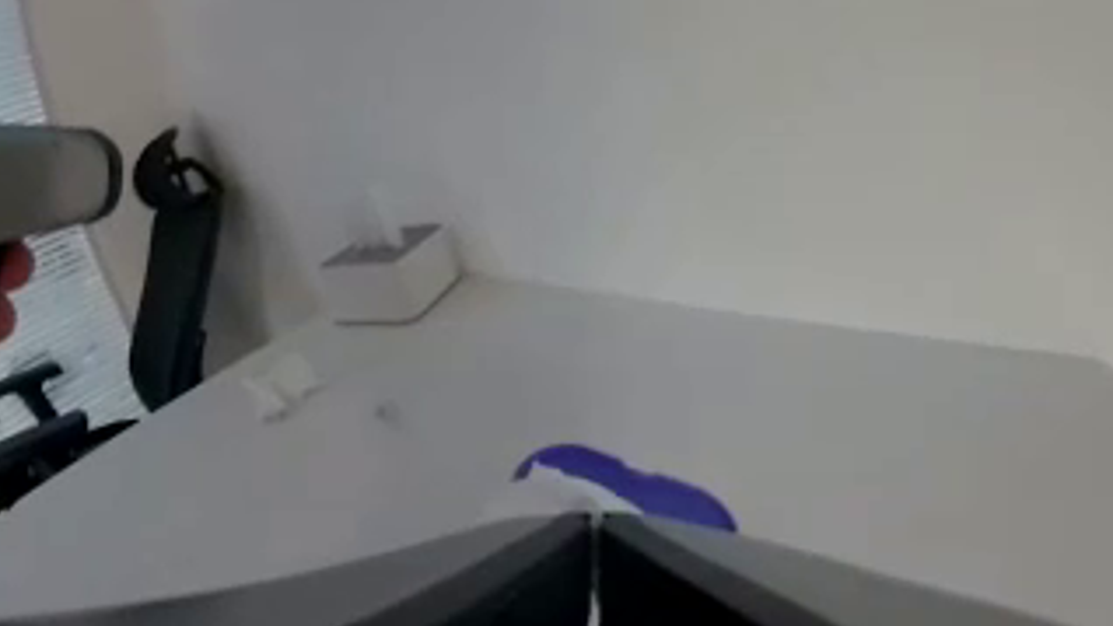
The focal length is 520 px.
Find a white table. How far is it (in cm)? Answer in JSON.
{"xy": [943, 463], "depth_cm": 27.0}
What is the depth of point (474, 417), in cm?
38.8
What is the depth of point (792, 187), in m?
0.38
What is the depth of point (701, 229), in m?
0.44
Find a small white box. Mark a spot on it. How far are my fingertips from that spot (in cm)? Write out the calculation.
Where the fingertips would meet: at (564, 509), depth: about 10.7 cm
Small white box: at (390, 267), depth: about 52.7 cm
Ahead = object depth - fingertip depth = 52.7 - 10.7 = 42.0 cm
Right of the fingertips: about -20.9 cm
Down from the fingertips: about -4.7 cm
Distance = sqrt(ahead^2 + right^2 + down^2) = sqrt(42.0^2 + (-20.9)^2 + (-4.7)^2) = 47.1 cm
